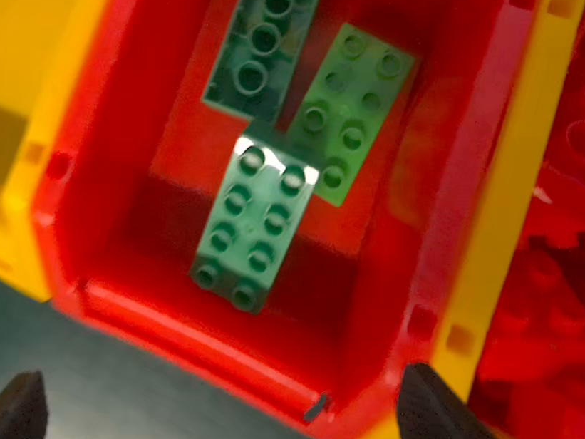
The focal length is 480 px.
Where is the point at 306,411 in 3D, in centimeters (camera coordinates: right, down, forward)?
(0.2, 5.8, 17.6)

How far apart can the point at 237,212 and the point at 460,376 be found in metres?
0.082

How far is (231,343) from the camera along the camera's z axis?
0.173m

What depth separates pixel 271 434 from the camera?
223 mm

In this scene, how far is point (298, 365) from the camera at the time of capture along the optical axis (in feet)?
0.588

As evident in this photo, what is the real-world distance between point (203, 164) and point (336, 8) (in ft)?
0.283

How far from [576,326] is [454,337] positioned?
0.174 feet

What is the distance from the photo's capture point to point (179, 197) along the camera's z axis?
209 millimetres

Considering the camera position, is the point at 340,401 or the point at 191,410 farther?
the point at 191,410

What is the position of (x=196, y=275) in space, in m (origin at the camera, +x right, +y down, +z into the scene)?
(-0.039, 0.019, 0.189)

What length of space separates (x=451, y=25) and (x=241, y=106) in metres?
0.081

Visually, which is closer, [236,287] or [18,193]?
[18,193]

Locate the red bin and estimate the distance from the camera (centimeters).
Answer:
(184, 343), 17.6 centimeters

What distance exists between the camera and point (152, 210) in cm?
20.8

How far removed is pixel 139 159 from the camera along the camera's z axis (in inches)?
7.41

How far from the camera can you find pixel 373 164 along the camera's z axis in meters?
0.210

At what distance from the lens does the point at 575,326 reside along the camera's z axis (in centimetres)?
17.0

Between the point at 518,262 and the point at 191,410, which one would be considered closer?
the point at 518,262
